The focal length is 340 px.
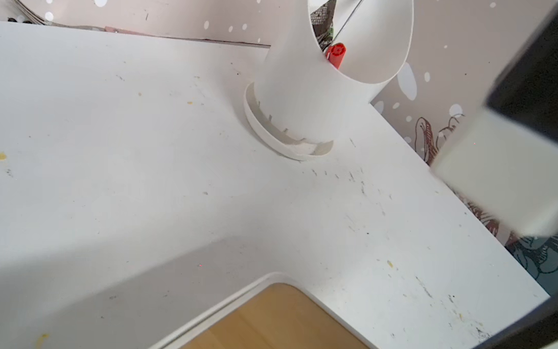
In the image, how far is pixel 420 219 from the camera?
1.527 ft

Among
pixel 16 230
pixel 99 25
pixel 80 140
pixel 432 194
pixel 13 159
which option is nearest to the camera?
pixel 16 230

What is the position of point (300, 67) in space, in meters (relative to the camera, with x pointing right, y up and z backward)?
(0.016, 0.091, -0.330)

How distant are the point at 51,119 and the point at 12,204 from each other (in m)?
0.083

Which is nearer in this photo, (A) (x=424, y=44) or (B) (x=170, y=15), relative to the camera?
(B) (x=170, y=15)

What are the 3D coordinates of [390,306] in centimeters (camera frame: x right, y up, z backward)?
(9.3, -11.0, -33.3)

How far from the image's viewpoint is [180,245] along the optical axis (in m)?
0.243

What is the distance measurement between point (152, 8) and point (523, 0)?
19.80 inches

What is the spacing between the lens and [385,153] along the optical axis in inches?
21.08

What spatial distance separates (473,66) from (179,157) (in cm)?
50.3

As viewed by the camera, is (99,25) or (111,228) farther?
(99,25)

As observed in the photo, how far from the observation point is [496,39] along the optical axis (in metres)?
0.587

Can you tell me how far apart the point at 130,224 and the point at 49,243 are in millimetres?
55

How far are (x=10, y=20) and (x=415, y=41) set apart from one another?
0.604m

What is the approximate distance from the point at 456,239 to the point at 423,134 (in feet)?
0.765

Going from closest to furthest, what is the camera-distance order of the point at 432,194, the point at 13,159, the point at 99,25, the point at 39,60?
the point at 13,159 < the point at 39,60 < the point at 99,25 < the point at 432,194

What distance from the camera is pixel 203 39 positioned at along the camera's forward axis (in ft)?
1.688

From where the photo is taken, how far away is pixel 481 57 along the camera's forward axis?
0.601m

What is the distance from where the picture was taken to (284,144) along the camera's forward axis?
37.7 centimetres

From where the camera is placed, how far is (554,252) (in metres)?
0.585

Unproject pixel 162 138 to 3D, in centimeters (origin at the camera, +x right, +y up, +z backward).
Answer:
(-10.7, 3.1, -30.1)

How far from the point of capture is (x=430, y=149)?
664mm
